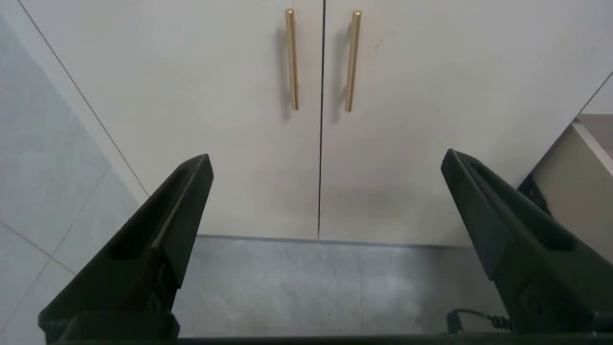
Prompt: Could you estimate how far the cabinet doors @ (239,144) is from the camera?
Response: About 21.8 in from the camera.

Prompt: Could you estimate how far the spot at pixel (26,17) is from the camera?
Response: About 15.8 in from the camera.

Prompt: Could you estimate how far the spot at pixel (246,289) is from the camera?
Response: About 32.6 in from the camera.

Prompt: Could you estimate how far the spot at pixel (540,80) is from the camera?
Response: About 17.2 in from the camera.

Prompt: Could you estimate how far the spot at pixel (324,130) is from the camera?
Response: About 20.6 in from the camera.

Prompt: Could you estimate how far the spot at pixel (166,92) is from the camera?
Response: About 18.7 in from the camera.

